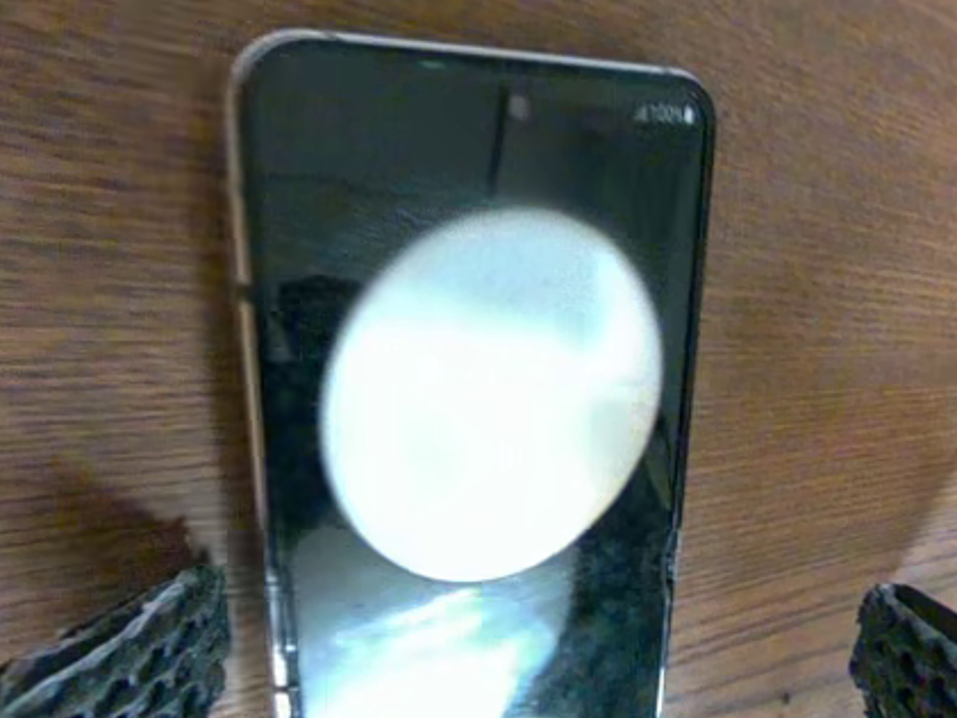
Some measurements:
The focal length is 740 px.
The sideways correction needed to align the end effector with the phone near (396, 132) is 0.7 in to the left.
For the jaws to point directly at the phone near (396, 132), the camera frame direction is up.
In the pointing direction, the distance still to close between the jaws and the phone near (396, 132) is 0.9 in.
